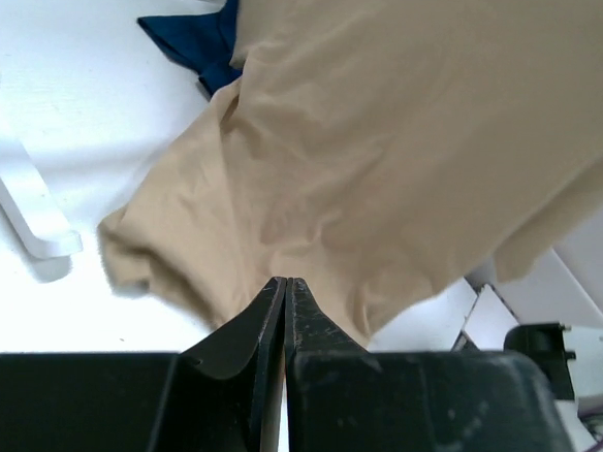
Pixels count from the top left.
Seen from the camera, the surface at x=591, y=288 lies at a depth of 68.9 centimetres.
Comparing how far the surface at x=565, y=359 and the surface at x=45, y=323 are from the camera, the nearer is the surface at x=45, y=323.
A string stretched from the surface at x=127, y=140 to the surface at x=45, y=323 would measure 21.4 centimetres.
